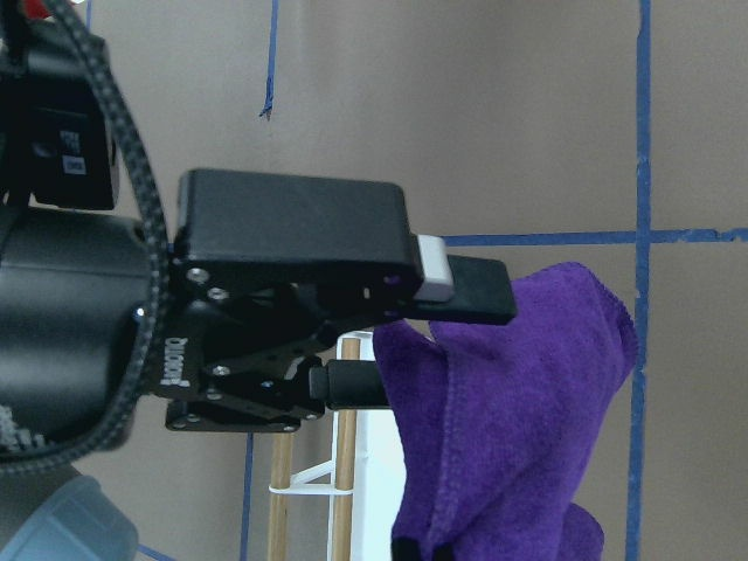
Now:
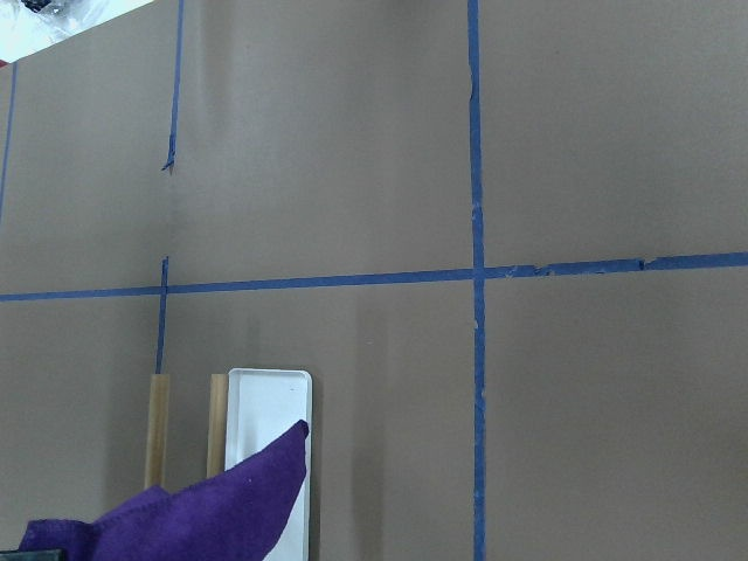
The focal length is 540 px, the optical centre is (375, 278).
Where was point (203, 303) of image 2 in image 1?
hidden
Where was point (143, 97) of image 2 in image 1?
[235, 36]
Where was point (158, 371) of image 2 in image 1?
hidden
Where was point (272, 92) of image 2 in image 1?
[389, 30]
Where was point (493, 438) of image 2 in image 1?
[655, 419]
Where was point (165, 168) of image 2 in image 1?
[263, 112]
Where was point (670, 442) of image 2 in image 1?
out of view
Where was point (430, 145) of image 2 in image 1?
[586, 90]
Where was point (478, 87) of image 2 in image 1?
[649, 22]
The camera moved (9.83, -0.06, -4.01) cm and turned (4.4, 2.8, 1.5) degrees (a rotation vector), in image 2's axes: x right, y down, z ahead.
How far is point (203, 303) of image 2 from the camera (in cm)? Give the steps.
Match in image 1: hidden, so can't triangulate
Depth by eye ≈ 63.6 cm
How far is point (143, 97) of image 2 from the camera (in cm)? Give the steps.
Match in image 1: (235, 36)
Lens distortion: small
Corrected for the turn = (235, 36) rotated by (-4.4, -2.8, -1.5) degrees = (206, 85)
Parallax in x = 206 - 143 = 63 px
Pixels from centre = 206 - 375 = -169 px
Depth = (focal length × move right - pixels from centre × move ahead) / parallax = (540 × 9.83 - (-169) × (-4.01)) / 63 = (5308.2 - 677.69) / 63 = 4630.51 / 63 = 73.5 cm
